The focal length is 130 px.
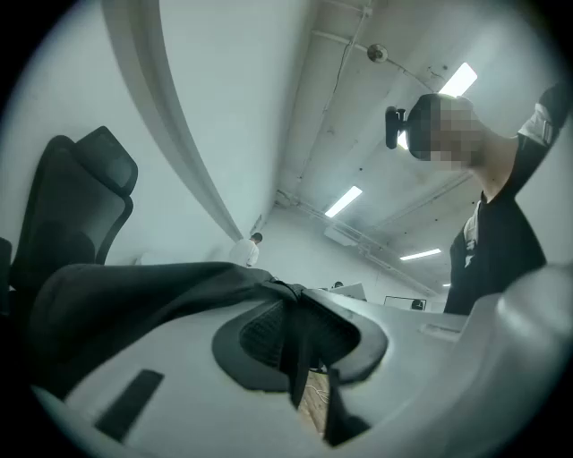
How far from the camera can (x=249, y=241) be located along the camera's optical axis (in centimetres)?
206.3

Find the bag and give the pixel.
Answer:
(135, 300)

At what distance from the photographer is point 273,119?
138.7cm

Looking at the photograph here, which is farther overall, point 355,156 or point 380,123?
point 355,156

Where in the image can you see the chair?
(76,201)

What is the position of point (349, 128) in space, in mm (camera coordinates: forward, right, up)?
(1789, 978, 1612)

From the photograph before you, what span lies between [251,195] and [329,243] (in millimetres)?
2889

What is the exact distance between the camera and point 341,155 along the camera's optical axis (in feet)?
7.485

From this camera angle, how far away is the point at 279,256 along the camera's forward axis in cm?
375.2

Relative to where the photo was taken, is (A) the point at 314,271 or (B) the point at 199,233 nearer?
(B) the point at 199,233

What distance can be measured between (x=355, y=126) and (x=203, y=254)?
3.027 m

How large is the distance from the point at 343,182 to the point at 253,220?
2.142 m

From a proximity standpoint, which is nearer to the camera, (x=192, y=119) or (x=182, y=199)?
(x=192, y=119)

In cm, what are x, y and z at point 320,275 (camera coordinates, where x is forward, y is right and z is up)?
(373.0, 89.4, -137.1)

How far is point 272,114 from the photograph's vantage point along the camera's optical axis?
1306 mm

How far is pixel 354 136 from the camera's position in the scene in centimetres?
186.8

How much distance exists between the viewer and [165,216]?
2.783ft

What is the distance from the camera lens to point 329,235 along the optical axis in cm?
392.6

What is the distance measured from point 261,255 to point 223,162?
298.7 cm
